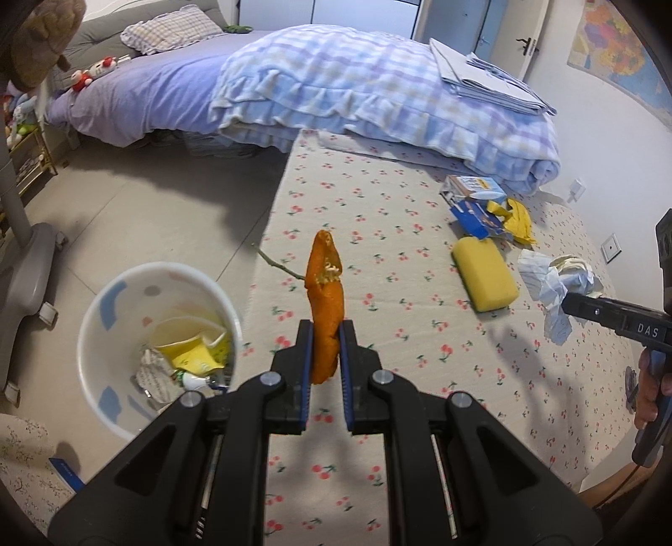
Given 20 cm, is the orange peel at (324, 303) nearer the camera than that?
yep
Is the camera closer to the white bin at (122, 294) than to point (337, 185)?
yep
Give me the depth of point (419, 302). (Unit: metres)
Roughly 0.245 m from the viewpoint.
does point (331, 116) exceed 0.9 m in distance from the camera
nope
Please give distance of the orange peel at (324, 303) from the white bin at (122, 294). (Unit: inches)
Just about 9.6 in.
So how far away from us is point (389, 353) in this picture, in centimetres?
The camera is 21.0 cm from point (389, 353).
